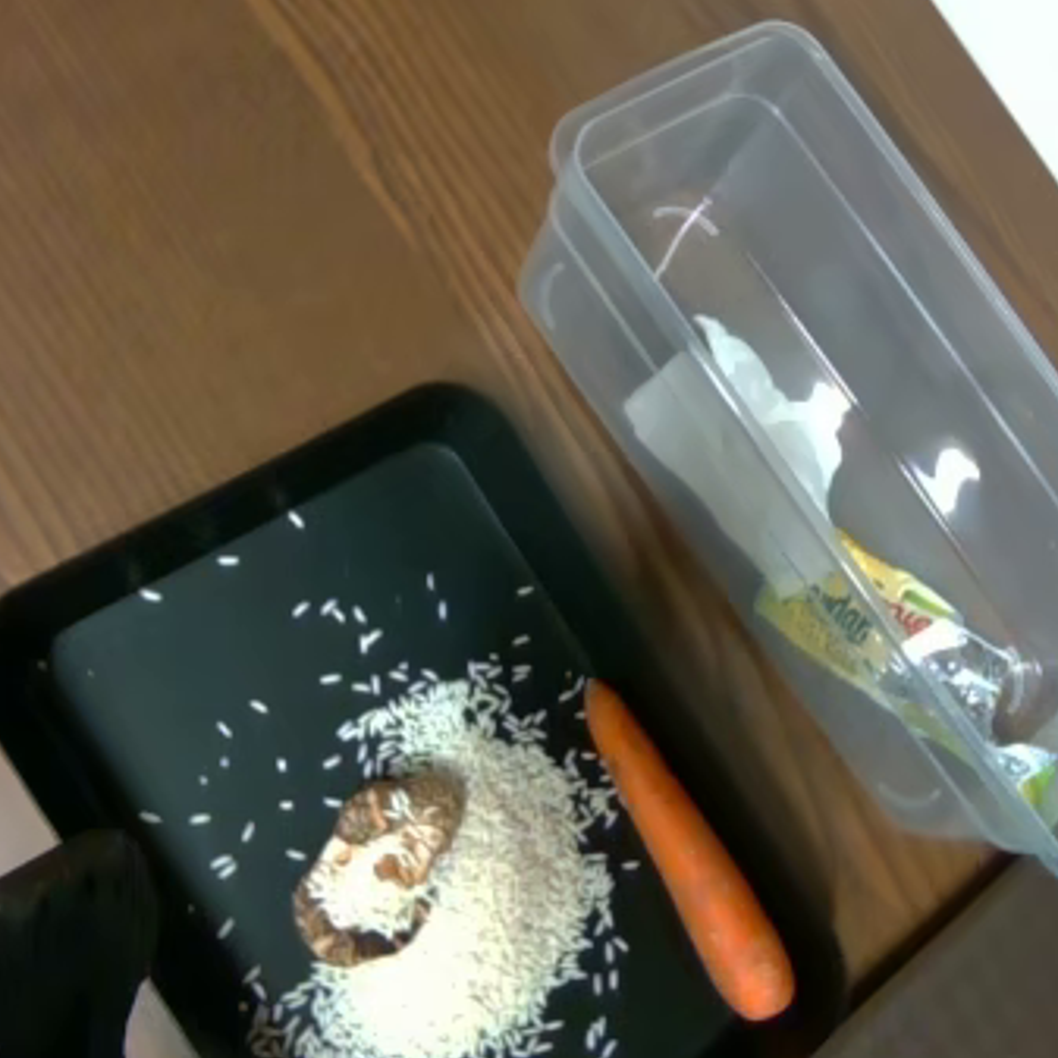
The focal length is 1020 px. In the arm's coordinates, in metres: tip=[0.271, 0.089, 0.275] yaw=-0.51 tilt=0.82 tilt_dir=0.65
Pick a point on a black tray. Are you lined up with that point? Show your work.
Black tray: at (108, 670)
Going straight down, the gripper lands at: (304, 826)
Offset right in the picture ≈ -0.068 m
Offset up in the picture ≈ 0.049 m
Picture right, in the arm's axes = (cos(yaw), sin(yaw)) = (cos(-0.51), sin(-0.51)) = (0.873, -0.488)
Picture up, in the arm's axes = (-sin(yaw), cos(yaw)) = (0.488, 0.873)
Move = offset right · picture right + offset up · picture up = -0.068 · (0.873, -0.488) + 0.049 · (0.488, 0.873) = (-0.035, 0.076) m
Goal = tip + move = (0.271, 0.089) + (-0.035, 0.076) = (0.236, 0.165) m
Distance to move = √((-0.035)² + 0.076²) = 0.084 m
Lined up (within 0.02 m)? 0.084 ≥ 0.02, so no
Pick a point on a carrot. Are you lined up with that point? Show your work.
Carrot: at (736, 940)
Going straight down, the gripper lands at: (304, 826)
Offset right in the picture ≈ 0.150 m
Offset up in the picture ≈ -0.039 m
Picture right, in the arm's axes = (cos(yaw), sin(yaw)) = (cos(-0.51), sin(-0.51)) = (0.873, -0.488)
Picture up, in the arm's axes = (-sin(yaw), cos(yaw)) = (0.488, 0.873)
Move = offset right · picture right + offset up · picture up = 0.150 · (0.873, -0.488) + (-0.039) · (0.488, 0.873) = (0.112, -0.107) m
Goal = tip + move = (0.271, 0.089) + (0.112, -0.107) = (0.383, -0.018) m
Distance to move = √(0.112² + (-0.107)²) = 0.155 m
Lined up (within 0.02 m)? 0.155 ≥ 0.02, so no
